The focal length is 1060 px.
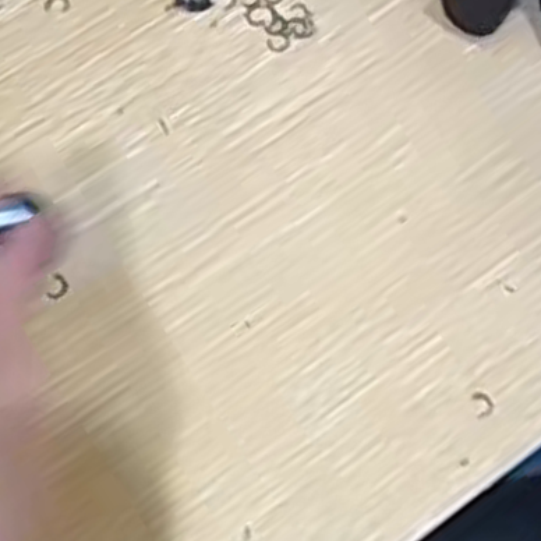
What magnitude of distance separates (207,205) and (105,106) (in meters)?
0.06

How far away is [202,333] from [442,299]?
0.271 feet

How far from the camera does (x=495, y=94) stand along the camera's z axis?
37.7 centimetres

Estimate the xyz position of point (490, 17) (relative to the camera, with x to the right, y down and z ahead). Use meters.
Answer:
(0.079, -0.092, 0.372)

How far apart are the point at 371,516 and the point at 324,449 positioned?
2.6 cm

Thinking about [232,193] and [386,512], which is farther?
[232,193]

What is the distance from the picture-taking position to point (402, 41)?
0.39 metres

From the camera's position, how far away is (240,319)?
366mm

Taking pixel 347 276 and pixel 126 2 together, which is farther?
pixel 126 2

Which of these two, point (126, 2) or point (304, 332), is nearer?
point (304, 332)

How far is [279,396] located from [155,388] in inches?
1.66

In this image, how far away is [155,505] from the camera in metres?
0.36

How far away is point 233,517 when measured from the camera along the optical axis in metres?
0.35

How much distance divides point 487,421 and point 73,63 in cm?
20.0

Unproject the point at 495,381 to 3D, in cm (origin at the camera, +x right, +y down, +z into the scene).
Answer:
(7.5, 3.7, 35.0)

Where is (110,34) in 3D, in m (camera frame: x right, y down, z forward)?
(-0.060, -0.089, 0.402)

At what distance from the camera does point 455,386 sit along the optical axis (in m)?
0.35

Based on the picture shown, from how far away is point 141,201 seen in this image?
0.38 m

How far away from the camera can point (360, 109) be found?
1.246 ft

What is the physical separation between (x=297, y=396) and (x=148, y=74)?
13.3 cm

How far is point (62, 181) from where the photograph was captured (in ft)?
1.28
